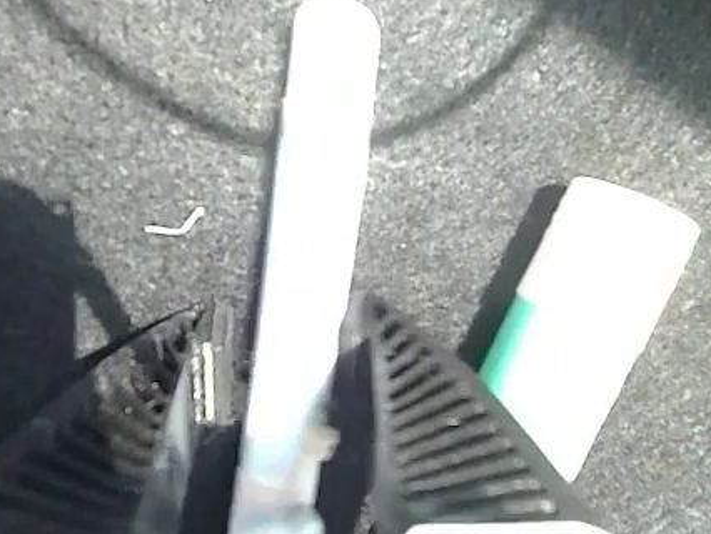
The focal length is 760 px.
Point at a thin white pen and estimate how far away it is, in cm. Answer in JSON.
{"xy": [316, 164], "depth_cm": 12.0}
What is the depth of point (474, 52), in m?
0.122
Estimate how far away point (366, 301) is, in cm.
12.4
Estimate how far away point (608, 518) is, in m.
0.139
